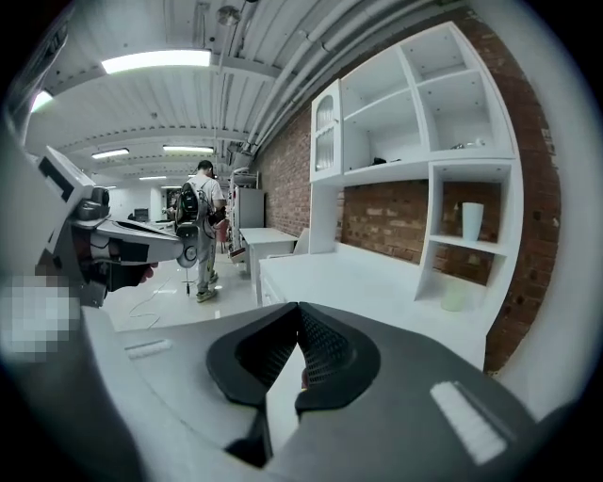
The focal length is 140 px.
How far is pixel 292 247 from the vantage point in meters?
1.66

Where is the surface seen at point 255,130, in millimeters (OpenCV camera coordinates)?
(-863, -2030, 2230)

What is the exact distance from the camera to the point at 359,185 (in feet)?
3.21

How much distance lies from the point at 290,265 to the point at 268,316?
747mm

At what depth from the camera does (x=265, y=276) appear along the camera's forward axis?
2.541 feet

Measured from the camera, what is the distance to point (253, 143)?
2.76 metres

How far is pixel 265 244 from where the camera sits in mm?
1488

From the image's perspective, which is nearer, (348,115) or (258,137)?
(348,115)

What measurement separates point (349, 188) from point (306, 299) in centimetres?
92.0

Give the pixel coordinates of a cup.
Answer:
(472, 221)

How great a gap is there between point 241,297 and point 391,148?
214.1 cm

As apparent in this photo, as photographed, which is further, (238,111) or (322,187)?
(238,111)

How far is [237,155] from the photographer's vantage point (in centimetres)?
367.2

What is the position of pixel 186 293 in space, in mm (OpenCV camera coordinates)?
(-1644, 784, 1620)

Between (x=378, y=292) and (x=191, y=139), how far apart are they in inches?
173.28

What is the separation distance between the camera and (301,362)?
353 mm

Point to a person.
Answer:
[203,225]

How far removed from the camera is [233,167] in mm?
4542

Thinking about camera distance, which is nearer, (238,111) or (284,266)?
(284,266)
